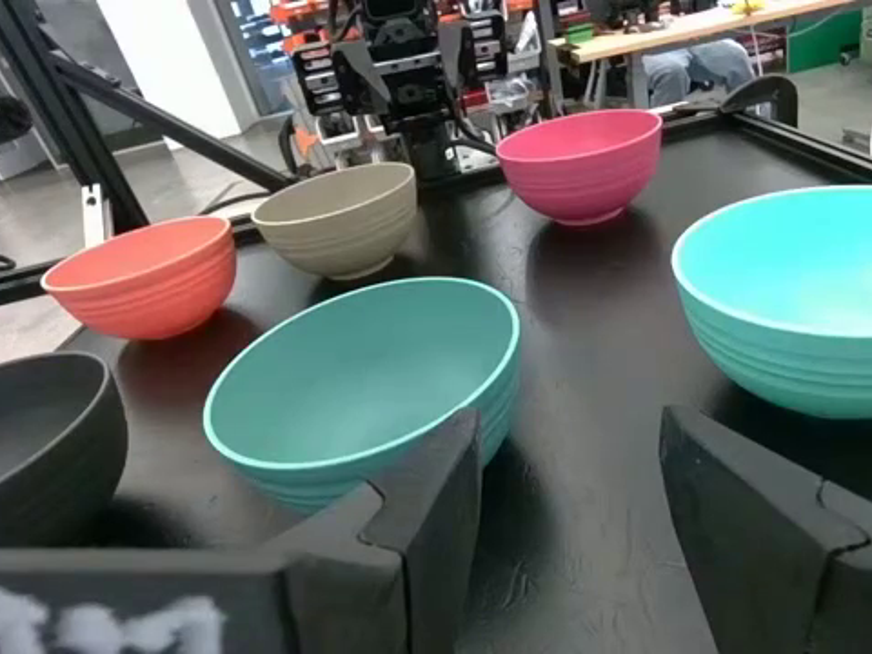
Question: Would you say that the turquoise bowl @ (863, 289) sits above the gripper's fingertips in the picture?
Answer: Yes.

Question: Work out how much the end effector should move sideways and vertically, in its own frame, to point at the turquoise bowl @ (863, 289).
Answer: You'd move 18.0 cm to the right and 3.5 cm down.

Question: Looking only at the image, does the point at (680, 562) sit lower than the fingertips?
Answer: Yes.

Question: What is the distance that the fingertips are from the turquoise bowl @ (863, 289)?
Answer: 27.8 cm in a straight line.

